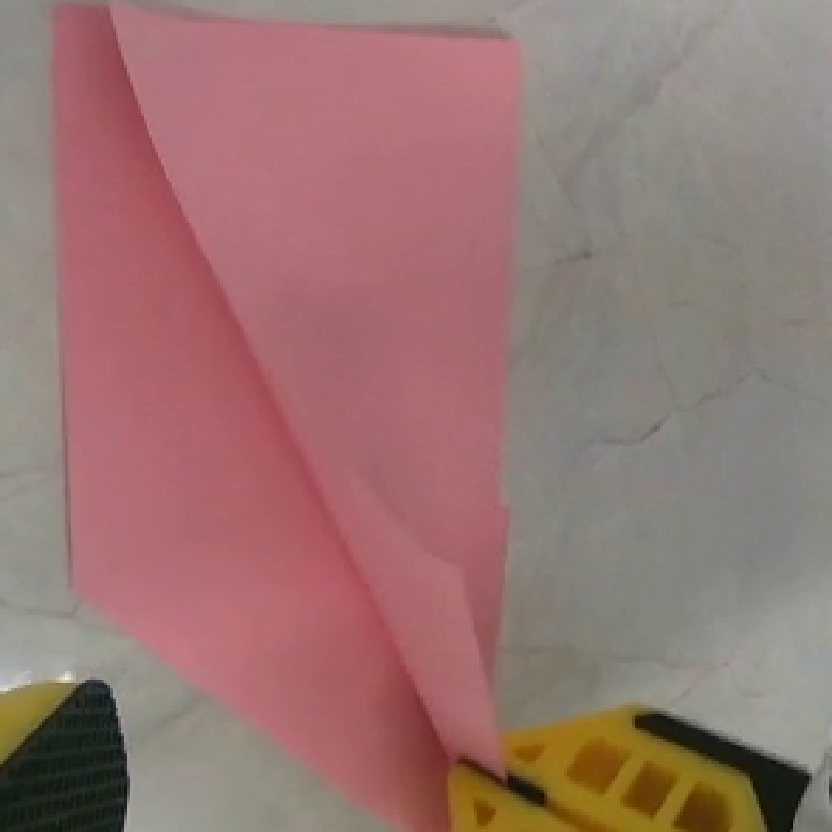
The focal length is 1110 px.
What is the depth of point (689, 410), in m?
0.285
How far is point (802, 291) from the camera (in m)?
0.316
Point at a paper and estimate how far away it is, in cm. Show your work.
Position in the image: (286, 198)
Edge pixels: (267, 732), (287, 27)
Size in the image = √((287 - 267)² + (732 - 27)²) = 705 px
Actual size ≈ 12.7 cm
Depth = focal length × actual size / size in the image = 1110 × 12.7 / 705 = 20.0 cm
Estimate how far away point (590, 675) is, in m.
0.273
